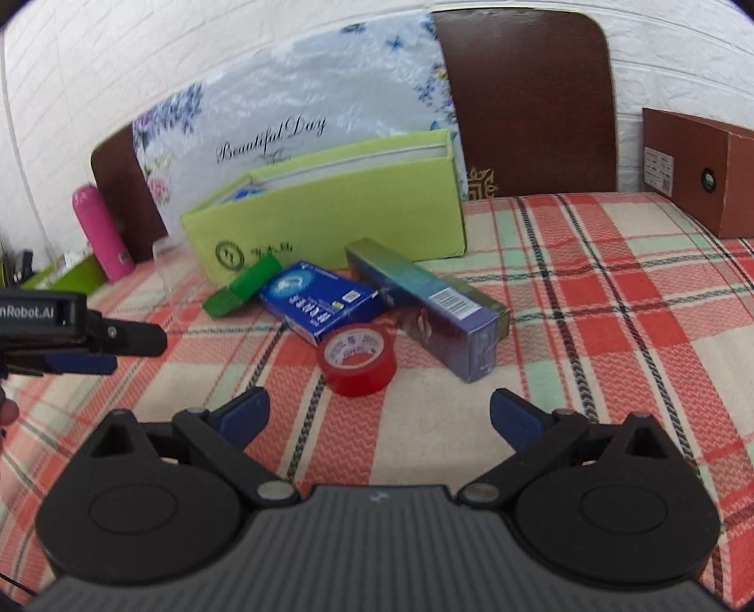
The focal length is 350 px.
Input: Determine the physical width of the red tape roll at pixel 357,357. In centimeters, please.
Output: 4.5 cm.
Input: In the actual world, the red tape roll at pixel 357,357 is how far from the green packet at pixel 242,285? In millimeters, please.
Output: 134 mm.
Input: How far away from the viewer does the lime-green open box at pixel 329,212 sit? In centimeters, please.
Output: 28.7 cm.
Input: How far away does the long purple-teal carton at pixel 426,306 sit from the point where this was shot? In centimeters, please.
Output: 19.6 cm.
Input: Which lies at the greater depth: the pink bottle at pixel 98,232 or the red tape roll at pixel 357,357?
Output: The pink bottle.
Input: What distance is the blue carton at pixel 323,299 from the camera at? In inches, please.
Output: 9.9 in.
